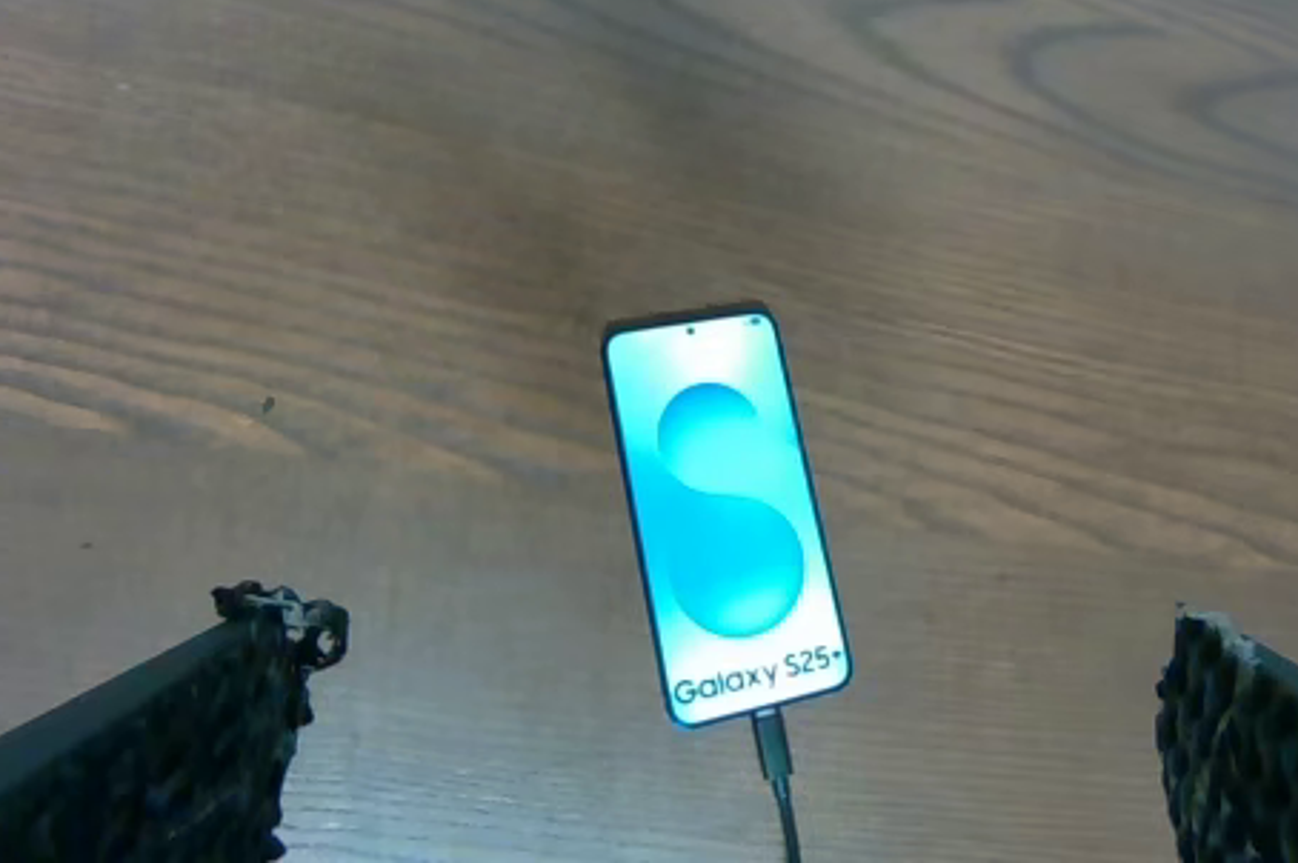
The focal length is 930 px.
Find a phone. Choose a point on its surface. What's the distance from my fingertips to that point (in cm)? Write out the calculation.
Where the fingertips would meet: pixel (738, 678), depth ~ 9.5 cm
Phone: pixel (736, 578), depth ~ 36.9 cm
Forward = object depth - fingertip depth = 36.9 - 9.5 = 27.4 cm
Right of the fingertips ~ -0.4 cm
Down from the fingertips ~ 5.7 cm
Total distance = sqrt(forward**2 + right**2 + down**2) = sqrt(27.4**2 + (-0.4)**2 + 5.7**2) = 28.0 cm
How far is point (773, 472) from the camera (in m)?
0.383
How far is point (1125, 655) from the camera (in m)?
0.411
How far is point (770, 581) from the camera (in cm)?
37.2
